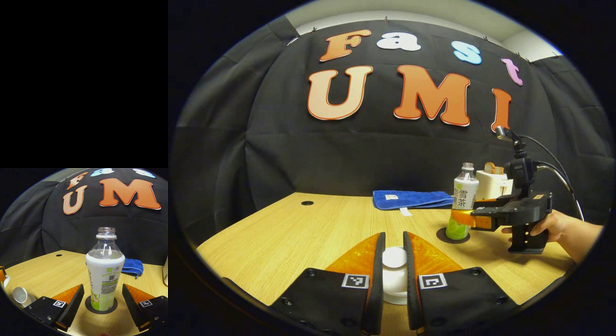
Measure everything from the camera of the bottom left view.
Query: I want to know how far point (52,241) is from the camera. Roughly is fine. Answer in a sentence.
Result: From the lens, point (52,241) is about 74 centimetres away.
Query: I want to know how far the table seen at (55,273) is from the camera. Roughly is fine. Answer in a sentence.
Result: From the lens, the table seen at (55,273) is about 34 centimetres away.
Query: I want to know how far point (82,231) is from the camera. Roughly is fine. Answer in a sentence.
Result: From the lens, point (82,231) is about 49 centimetres away.
Query: I want to know how far the blue cloth seen at (133,266) is from the camera. Roughly is fine. Answer in a sentence.
Result: From the lens, the blue cloth seen at (133,266) is about 28 centimetres away.
Query: I want to know how far point (147,282) is from the camera. Roughly is fine. Answer in a sentence.
Result: From the lens, point (147,282) is about 19 centimetres away.
Query: I want to know how far point (153,242) is from the camera. Roughly is fine. Answer in a sentence.
Result: From the lens, point (153,242) is about 25 centimetres away.
Query: In this picture, how far from the camera is point (92,277)? Roughly is fine. Answer in a sentence.
Result: Relative to the camera, point (92,277) sits at a depth of 10 centimetres.
